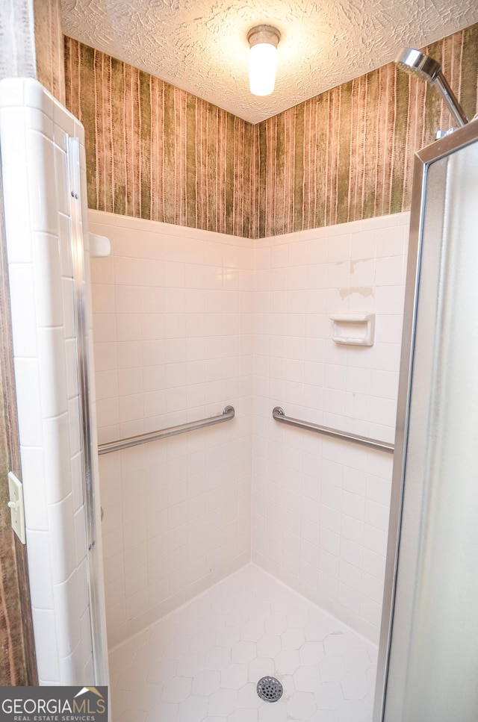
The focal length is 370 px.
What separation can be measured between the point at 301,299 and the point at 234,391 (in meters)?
0.57

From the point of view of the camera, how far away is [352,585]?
164 centimetres

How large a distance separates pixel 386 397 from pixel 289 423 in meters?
0.52

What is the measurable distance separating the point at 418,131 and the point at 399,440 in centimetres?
117

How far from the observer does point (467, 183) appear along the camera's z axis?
2.15ft

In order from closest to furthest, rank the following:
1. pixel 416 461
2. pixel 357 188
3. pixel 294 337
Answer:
1. pixel 416 461
2. pixel 357 188
3. pixel 294 337

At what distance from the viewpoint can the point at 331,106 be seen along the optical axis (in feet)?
5.14

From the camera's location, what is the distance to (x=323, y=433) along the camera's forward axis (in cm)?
167

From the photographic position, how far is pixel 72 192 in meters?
0.71

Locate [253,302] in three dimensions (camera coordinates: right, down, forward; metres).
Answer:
(0.08, -0.31, 1.96)

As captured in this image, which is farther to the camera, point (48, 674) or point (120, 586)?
point (120, 586)

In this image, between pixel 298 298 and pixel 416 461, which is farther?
pixel 298 298

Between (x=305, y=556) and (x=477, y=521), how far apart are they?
1.37 meters

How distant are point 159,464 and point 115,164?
122cm

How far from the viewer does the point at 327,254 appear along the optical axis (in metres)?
1.62

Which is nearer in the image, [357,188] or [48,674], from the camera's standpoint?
[48,674]

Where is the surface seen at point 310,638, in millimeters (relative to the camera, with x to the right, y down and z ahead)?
(307, 1196, 1608)

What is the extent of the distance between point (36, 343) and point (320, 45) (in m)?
1.39

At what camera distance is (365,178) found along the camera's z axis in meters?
1.49

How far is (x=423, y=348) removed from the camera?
2.47 ft

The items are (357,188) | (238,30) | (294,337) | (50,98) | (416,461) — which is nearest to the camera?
(50,98)

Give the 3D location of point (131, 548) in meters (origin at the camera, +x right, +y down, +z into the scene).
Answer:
(-0.45, 0.79, 1.57)

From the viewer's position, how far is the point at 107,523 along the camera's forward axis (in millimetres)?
1480
